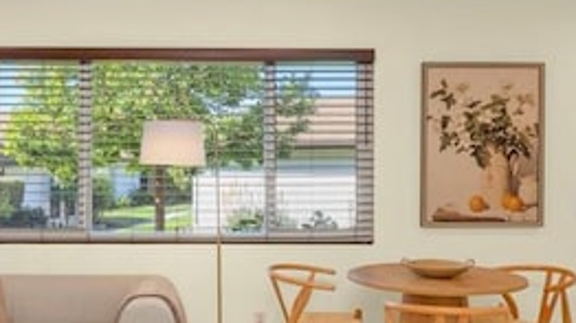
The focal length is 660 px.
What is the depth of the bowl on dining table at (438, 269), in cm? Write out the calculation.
Edge pixels: (403, 264), (473, 265)
True span ≈ 36.3 cm
Span in the image = sqrt((473 - 403)^2 + (265 - 264)^2) = 70 px
Distance from the camera = focal length * true span / span in the image = 660 * 36.3 / 70 = 342.3 cm
